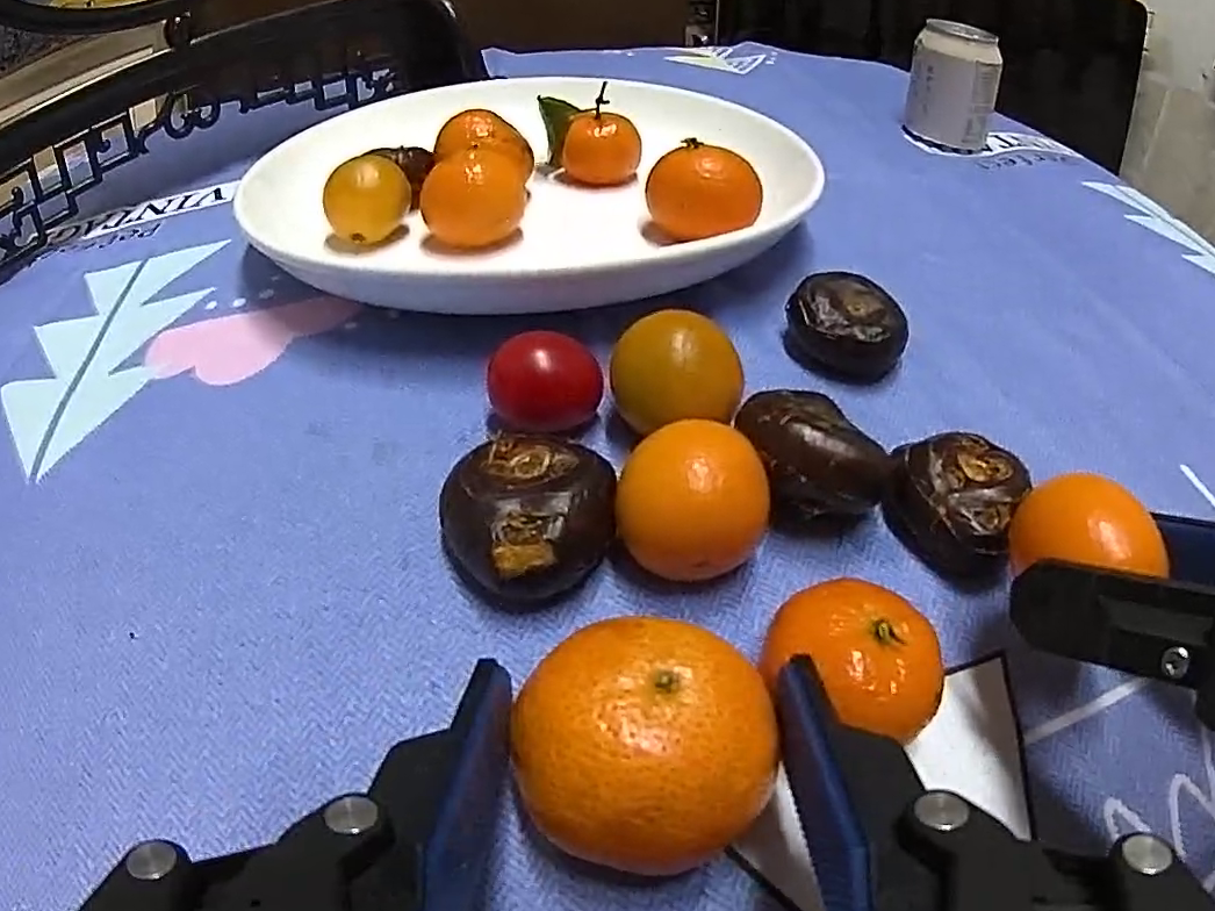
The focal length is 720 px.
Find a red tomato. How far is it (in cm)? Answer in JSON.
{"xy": [540, 380], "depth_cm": 18.5}
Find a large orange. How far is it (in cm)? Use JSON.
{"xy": [644, 726], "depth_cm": 10.3}
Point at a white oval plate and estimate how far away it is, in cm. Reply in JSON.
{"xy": [624, 265], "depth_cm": 20.0}
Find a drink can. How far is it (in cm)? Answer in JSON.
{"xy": [953, 87], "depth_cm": 39.8}
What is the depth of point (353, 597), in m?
0.159
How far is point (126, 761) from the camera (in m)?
0.121
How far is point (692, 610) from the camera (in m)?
0.163
